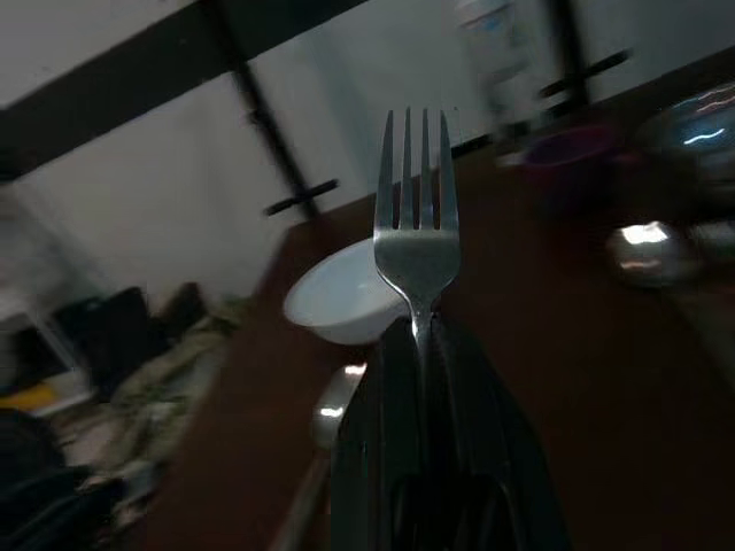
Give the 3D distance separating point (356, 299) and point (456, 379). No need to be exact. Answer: 42 centimetres
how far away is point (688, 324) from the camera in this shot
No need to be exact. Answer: 33 centimetres
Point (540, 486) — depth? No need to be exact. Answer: 7 centimetres
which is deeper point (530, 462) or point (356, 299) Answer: Point (356, 299)
